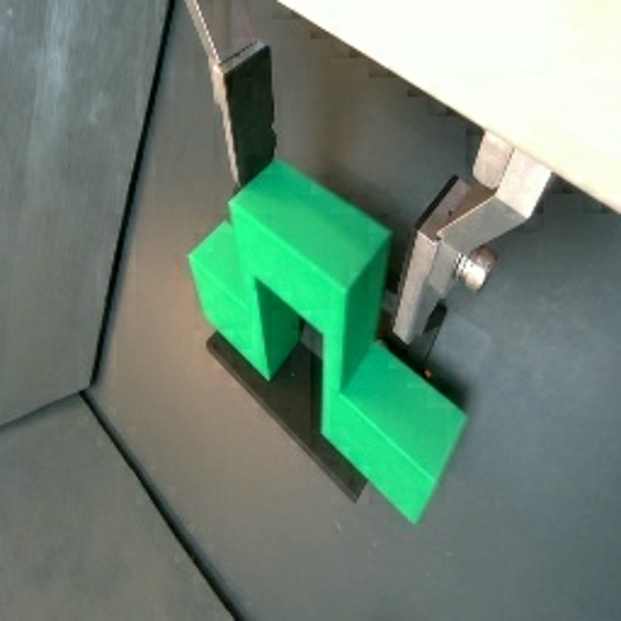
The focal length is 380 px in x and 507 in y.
Can you tell me which is farther away, the point at x=493, y=173 or the point at x=86, y=352?
Between the point at x=493, y=173 and the point at x=86, y=352, the object deeper in the scene is the point at x=86, y=352.
Can you tell me which is farther away, the point at x=486, y=391 or the point at x=105, y=134?
Between the point at x=486, y=391 and the point at x=105, y=134, the object deeper in the scene is the point at x=105, y=134.
Can you tell me which is farther away, the point at x=309, y=413 or the point at x=149, y=280?
Between the point at x=309, y=413 and the point at x=149, y=280, the object deeper in the scene is the point at x=149, y=280.
Distance from the point at x=486, y=391 to the point at x=86, y=352 (inches)?
The 3D distance between the point at x=86, y=352 and the point at x=486, y=391 comes to 14 inches.
